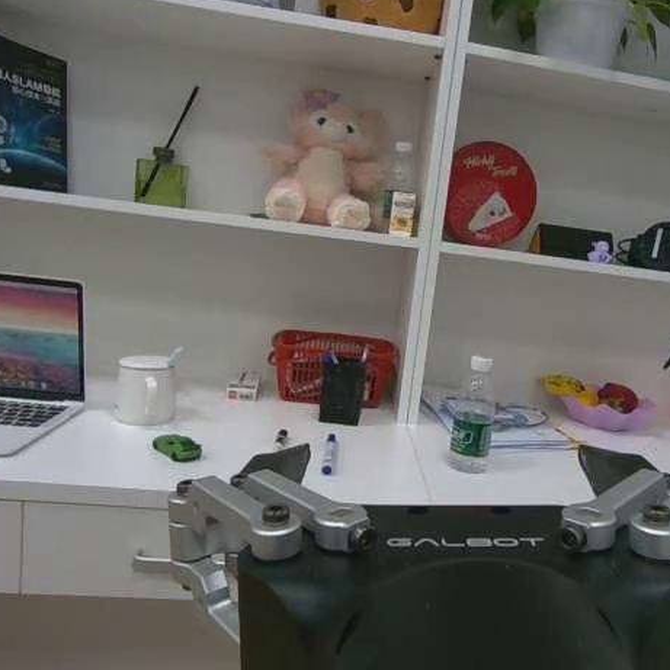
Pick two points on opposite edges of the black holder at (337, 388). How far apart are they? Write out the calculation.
Physical size ≈ 7.7 cm
Edge pixels: (322, 387), (365, 391)
Size in the image = √((365 - 322)² + (391 - 387)²) = 43 px
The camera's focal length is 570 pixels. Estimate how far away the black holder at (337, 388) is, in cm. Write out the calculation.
Depth = focal length × physical size / size in the image = 570 × 7.7 / 43 = 102.1 cm
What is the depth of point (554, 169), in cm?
126.7
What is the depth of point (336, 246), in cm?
120.3
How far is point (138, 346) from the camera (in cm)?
119.3
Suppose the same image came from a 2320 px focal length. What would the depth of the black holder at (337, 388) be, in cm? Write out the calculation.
Depth = focal length × physical size / size in the image = 2320 × 7.7 / 43 = 415.4 cm
